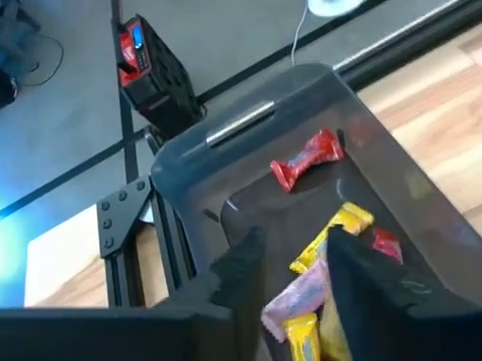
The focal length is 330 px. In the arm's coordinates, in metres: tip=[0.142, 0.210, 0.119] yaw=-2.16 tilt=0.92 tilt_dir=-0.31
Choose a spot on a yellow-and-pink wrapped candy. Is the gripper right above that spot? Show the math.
Yellow-and-pink wrapped candy: pixel (299, 302)
Going straight down, the gripper lands at: (348, 304)
Gap right in the picture ≈ -0.029 m
Gap up in the picture ≈ 0.001 m
Picture right, in the arm's axes = (cos(yaw), sin(yaw)) = (cos(-2.16), sin(-2.16)) = (-0.556, -0.831)
Picture up, in the arm's axes = (-sin(yaw), cos(yaw)) = (0.831, -0.556)
Move = gap right × picture right + gap up × picture up = -0.029 × (-0.556, -0.831) + 0.001 × (0.831, -0.556) = (0.017, 0.024) m
Target = tip + move = (0.142, 0.210) + (0.017, 0.024) = (0.159, 0.234) m
Length of the move = √(0.017² + 0.024²) = 0.029 m
Lined up (within 0.02 m)? 0.029 ≥ 0.02, so no
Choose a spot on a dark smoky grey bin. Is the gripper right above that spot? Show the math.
Dark smoky grey bin: pixel (245, 131)
Going straight down, the gripper lands at: (348, 304)
Gap right in the picture ≈ -0.055 m
Gap up in the picture ≈ 0.118 m
Picture right, in the arm's axes = (cos(yaw), sin(yaw)) = (cos(-2.16), sin(-2.16)) = (-0.556, -0.831)
Picture up, in the arm's axes = (-sin(yaw), cos(yaw)) = (0.831, -0.556)
Move = gap right × picture right + gap up × picture up = -0.055 × (-0.556, -0.831) + 0.118 × (0.831, -0.556) = (0.129, -0.020) m
Target = tip + move = (0.142, 0.210) + (0.129, -0.020) = (0.271, 0.190) m
Length of the move = √(0.129² + (-0.020)²) = 0.131 m
Lined up (within 0.02 m)? 0.131 ≥ 0.02, so no
